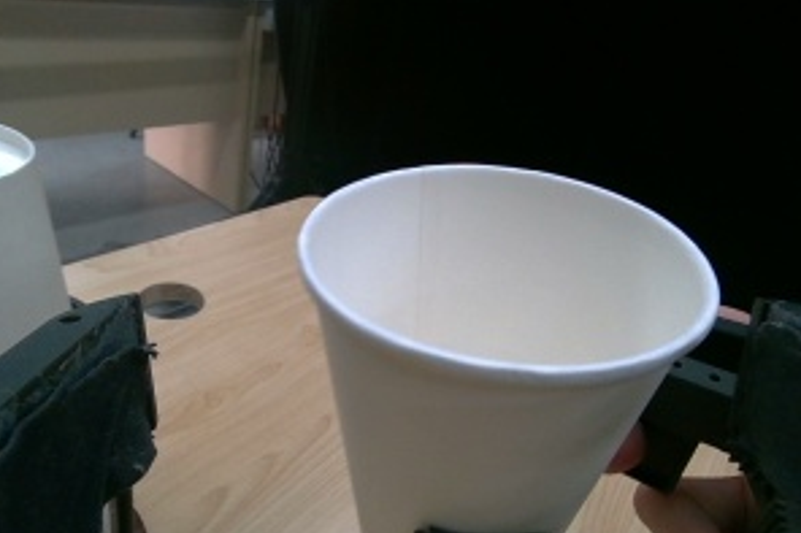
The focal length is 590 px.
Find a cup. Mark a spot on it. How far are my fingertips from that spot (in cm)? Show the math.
Where the fingertips would meet: pixel (433, 316), depth ~ 11.2 cm
Cup: pixel (515, 296), depth ~ 14.7 cm
Ahead = object depth - fingertip depth = 14.7 - 11.2 = 3.5 cm
Right of the fingertips ~ 2.4 cm
Down from the fingertips ~ -0.4 cm
Distance = sqrt(ahead**2 + right**2 + down**2) = sqrt(3.5**2 + 2.4**2 + (-0.4)**2) = 4.3 cm
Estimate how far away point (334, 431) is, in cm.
37.1
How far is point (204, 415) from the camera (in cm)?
35.9
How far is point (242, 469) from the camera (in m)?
0.332
